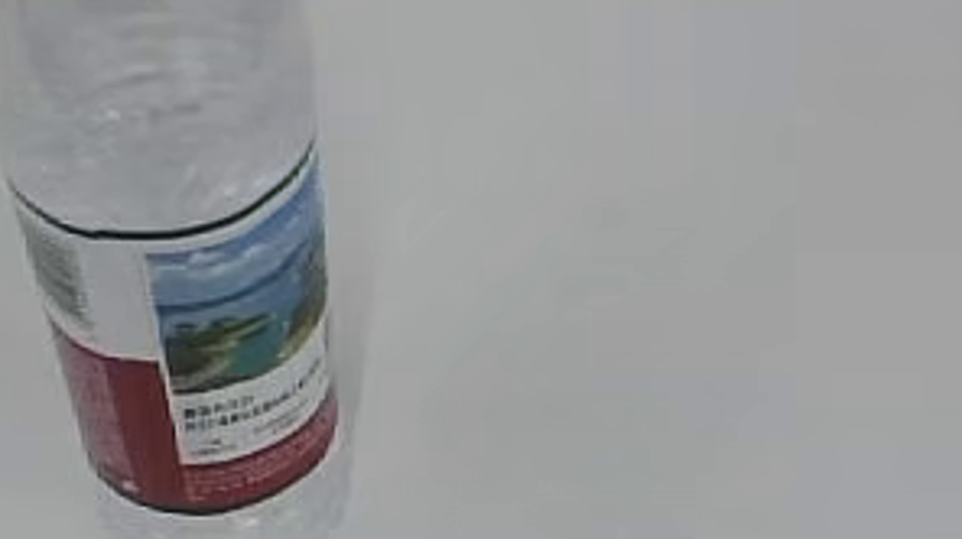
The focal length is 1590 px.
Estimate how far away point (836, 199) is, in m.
0.474
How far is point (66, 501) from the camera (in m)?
0.409
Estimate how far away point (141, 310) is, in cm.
31.6
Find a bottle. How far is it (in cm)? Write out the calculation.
Pixel: (154, 173)
Edges: (1, 170), (318, 135)
Span in the image = √((318 − 1)² + (170 − 135)²) = 319 px
True span ≈ 6.0 cm
Distance = focal length × true span ÷ span in the image = 1590 × 6.0 ÷ 319 = 29.9 cm
